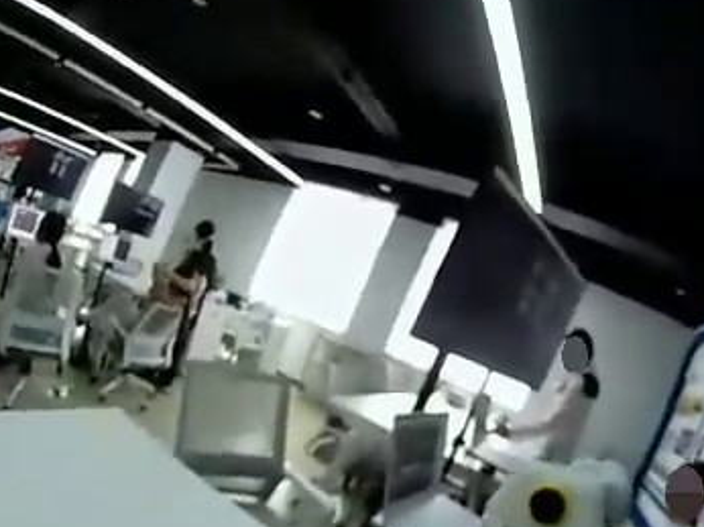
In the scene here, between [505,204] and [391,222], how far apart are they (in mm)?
4564

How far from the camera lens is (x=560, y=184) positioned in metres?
3.404

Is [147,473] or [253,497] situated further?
[253,497]

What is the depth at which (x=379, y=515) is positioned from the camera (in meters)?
0.816

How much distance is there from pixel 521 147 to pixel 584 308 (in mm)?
2466

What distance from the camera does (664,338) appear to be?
11.586 feet

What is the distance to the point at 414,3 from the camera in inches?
87.67

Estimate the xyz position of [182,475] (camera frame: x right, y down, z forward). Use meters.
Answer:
(-0.438, 0.469, 0.899)

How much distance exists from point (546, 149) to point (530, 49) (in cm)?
110.4

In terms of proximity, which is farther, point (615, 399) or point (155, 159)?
point (155, 159)

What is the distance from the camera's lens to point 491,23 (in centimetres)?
150.0

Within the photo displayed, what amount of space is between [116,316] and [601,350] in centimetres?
444.2

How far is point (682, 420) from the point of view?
2665 millimetres

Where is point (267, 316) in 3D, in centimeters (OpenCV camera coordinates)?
(-94.5, 55.0, 472.9)

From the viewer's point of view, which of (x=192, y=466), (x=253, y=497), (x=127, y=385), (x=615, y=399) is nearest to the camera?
(x=192, y=466)

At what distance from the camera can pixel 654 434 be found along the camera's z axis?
3232mm

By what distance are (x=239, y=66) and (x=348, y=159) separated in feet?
5.328

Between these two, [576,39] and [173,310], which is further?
[173,310]

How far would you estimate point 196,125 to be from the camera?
5.620 m

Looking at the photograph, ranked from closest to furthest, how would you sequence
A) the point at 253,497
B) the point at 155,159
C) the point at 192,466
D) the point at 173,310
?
the point at 192,466 < the point at 253,497 < the point at 173,310 < the point at 155,159

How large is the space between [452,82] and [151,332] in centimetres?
271.8

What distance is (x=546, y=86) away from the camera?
2.367 meters

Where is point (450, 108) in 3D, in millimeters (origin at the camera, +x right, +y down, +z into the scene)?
(711, -1269, 3259)
